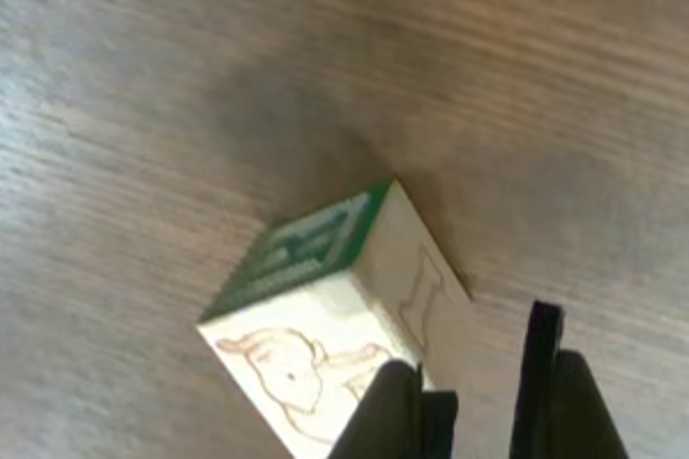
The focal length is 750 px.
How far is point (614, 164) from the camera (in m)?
0.125
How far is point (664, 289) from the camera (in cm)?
13.3
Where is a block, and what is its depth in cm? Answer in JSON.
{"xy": [339, 301], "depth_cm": 11.0}
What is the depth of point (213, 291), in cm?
15.0
